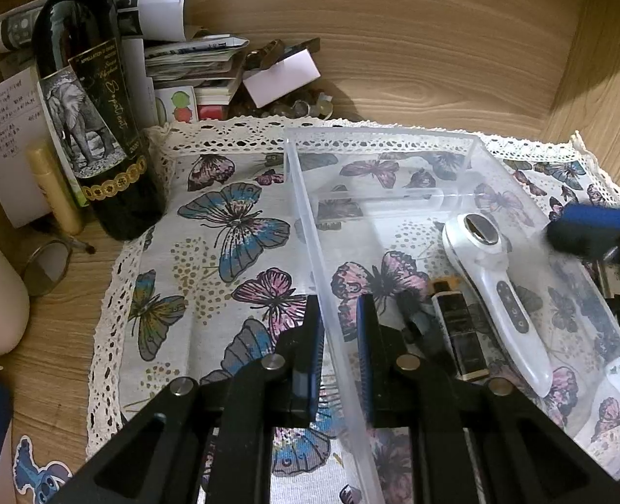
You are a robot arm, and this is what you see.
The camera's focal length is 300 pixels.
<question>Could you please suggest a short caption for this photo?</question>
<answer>Gripper over a clear tray</answer>
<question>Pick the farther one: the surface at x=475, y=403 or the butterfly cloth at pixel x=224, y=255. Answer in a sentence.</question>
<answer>The farther one is the butterfly cloth at pixel x=224, y=255.</answer>
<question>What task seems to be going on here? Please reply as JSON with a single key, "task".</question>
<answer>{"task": "gripping the side wall of a clear plastic tray or reaching for items in it"}</answer>
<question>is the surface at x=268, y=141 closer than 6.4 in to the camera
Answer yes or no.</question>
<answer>no</answer>
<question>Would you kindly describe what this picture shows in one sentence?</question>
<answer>A black two-fingered gripper is positioned at the edge of a clear plastic tray holding a white handheld device and a few small items, on a lace-edged butterfly cloth with a dark bottle and assorted papers nearby.</answer>
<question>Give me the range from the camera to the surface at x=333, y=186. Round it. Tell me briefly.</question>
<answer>About 9 in.</answer>
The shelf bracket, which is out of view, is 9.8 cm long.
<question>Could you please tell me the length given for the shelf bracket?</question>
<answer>The shelf bracket is given as 9.8 cm long.</answer>
